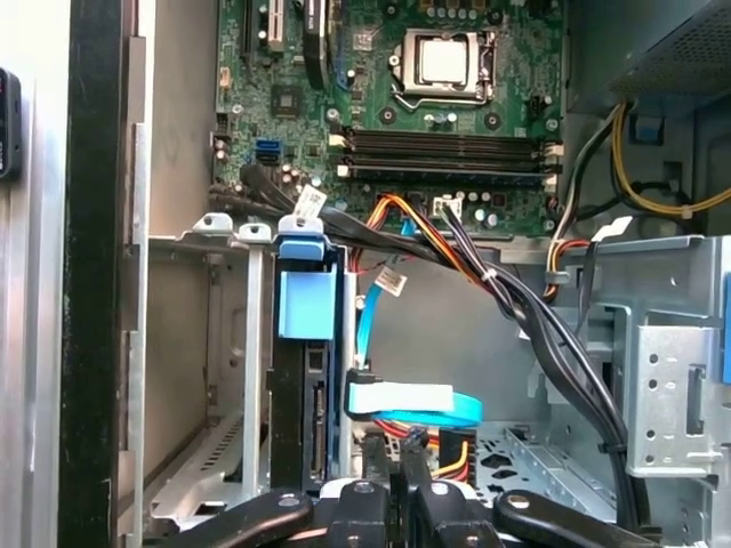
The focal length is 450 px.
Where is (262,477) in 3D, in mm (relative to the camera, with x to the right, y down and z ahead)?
(-43, 82, 186)

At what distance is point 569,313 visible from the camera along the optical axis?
280mm

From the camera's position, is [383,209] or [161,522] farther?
[383,209]

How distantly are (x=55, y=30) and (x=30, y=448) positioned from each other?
308 mm

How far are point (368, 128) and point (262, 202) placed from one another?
0.098 meters

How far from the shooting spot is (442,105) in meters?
0.319

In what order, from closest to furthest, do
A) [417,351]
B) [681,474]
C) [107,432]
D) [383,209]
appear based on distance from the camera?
1. [107,432]
2. [681,474]
3. [383,209]
4. [417,351]

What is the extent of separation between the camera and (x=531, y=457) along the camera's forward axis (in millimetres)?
282

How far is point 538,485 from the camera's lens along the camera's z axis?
257 millimetres

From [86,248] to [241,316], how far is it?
17.8cm

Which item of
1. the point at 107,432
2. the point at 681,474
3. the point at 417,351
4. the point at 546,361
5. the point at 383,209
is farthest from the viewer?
the point at 417,351

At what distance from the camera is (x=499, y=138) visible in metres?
0.315

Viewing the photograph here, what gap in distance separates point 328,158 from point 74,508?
24.1 centimetres

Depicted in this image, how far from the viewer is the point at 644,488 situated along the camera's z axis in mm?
201

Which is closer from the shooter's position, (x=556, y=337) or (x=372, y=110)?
(x=556, y=337)

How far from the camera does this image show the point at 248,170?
267 mm

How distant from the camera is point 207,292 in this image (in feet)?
1.052

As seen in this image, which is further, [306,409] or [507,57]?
[507,57]

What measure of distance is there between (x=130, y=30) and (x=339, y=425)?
0.172 m

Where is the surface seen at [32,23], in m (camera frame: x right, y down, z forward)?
(-0.241, -0.185, 0.323)

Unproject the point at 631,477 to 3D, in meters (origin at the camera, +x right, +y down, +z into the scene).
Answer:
(0.120, 0.090, 0.201)

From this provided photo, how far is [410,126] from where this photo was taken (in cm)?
31.8

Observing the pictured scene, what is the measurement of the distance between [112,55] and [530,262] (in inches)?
10.96
